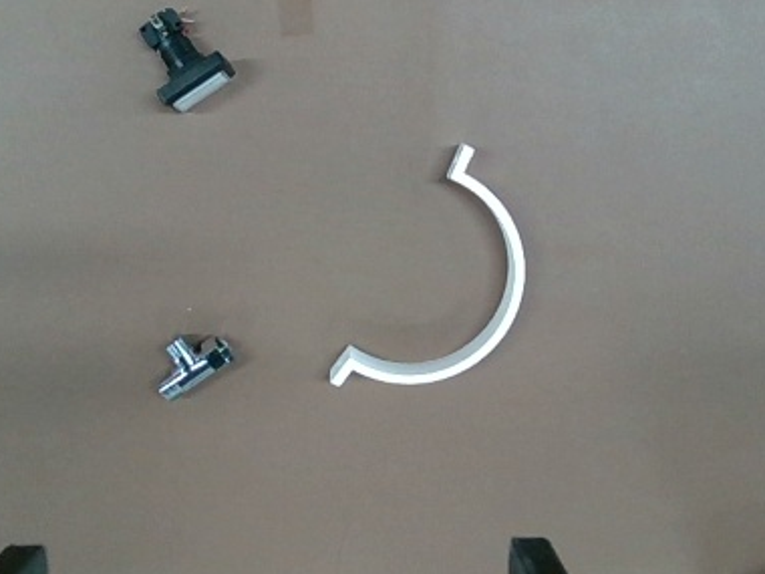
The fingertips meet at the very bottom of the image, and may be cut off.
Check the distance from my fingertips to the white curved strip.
Distance is 16.0 in.
